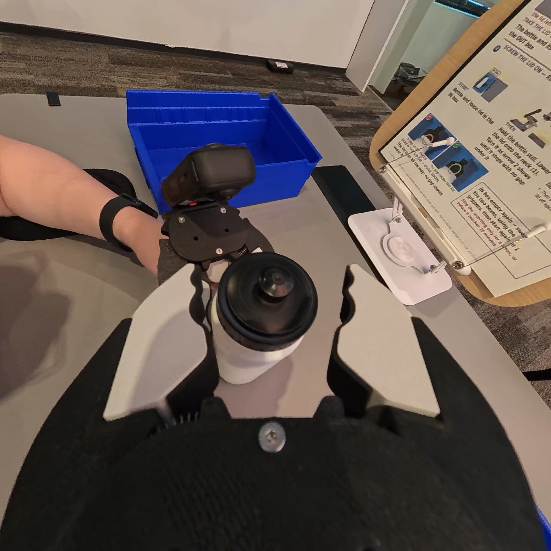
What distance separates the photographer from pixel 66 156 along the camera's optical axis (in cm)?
41.6

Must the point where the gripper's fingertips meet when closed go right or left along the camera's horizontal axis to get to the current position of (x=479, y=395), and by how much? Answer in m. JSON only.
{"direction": "right", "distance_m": 0.057}

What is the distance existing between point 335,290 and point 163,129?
1.480 ft

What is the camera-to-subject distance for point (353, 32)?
2.58 meters

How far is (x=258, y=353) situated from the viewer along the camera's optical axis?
15.5cm

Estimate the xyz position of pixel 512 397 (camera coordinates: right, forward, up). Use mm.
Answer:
(410, 400, -211)

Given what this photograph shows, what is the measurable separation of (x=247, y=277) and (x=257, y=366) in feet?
0.25

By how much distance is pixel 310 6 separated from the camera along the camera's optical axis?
2.25m

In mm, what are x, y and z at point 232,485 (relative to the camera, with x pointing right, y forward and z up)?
(-8, 43, -39)

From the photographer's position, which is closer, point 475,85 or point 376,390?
point 376,390

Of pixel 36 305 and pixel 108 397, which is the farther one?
pixel 36 305

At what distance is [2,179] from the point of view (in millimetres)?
271

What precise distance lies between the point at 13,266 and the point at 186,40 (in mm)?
2814

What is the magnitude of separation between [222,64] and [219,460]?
310.6 centimetres

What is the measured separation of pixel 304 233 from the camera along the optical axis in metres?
0.47

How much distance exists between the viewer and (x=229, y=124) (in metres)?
0.50

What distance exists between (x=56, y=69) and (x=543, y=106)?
103.49 inches

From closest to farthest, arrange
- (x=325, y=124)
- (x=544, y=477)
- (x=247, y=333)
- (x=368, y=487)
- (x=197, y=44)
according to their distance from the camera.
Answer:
(x=368, y=487), (x=247, y=333), (x=544, y=477), (x=325, y=124), (x=197, y=44)

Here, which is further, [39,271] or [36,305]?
[39,271]

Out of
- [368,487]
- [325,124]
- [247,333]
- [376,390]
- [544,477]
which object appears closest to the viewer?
[368,487]

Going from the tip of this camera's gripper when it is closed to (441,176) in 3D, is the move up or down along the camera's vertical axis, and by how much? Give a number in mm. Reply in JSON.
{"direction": "up", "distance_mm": 139}

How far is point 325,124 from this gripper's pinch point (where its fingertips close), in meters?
0.72

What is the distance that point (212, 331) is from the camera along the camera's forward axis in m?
0.18

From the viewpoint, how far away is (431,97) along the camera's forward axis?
344 mm

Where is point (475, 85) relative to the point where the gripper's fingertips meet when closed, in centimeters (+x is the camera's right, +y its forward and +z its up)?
(26.6, 16.0, 24.4)

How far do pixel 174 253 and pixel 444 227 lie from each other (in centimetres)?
36.3

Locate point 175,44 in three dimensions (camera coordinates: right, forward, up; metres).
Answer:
(-0.908, 2.099, 2.096)
